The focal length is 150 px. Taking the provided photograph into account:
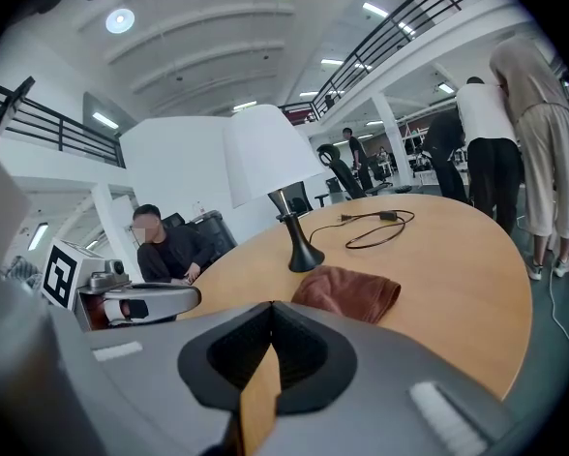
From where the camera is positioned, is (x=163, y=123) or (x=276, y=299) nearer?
(x=276, y=299)

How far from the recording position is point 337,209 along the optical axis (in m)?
0.719

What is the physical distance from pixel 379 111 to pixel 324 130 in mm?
2106

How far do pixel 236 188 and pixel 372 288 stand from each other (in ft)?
0.833

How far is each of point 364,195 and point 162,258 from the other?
5.014 ft

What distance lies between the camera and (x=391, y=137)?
7.923 feet

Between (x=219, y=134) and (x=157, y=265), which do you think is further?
(x=219, y=134)

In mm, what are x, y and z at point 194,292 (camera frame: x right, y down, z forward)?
(-105, 77, 146)

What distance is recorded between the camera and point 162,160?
6.613 ft

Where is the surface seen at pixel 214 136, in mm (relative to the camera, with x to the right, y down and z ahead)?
(-1282, -1727, 2286)

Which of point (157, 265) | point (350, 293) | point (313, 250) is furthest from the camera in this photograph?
point (157, 265)

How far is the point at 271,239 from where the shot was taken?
65.6cm

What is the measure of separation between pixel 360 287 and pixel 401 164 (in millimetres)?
3608

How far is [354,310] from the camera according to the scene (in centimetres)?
16.5

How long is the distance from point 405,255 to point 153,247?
134.8 centimetres

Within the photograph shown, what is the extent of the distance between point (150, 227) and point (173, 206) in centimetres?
173.6

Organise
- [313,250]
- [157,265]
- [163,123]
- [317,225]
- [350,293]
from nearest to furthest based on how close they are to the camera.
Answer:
[350,293] < [313,250] < [317,225] < [157,265] < [163,123]

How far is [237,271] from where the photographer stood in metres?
0.455

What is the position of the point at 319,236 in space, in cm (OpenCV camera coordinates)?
(11.8, 2.9, 47.9)

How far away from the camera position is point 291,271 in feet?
1.123

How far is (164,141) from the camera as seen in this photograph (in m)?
1.991

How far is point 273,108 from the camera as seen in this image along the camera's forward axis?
226 millimetres

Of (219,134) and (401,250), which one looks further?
(219,134)
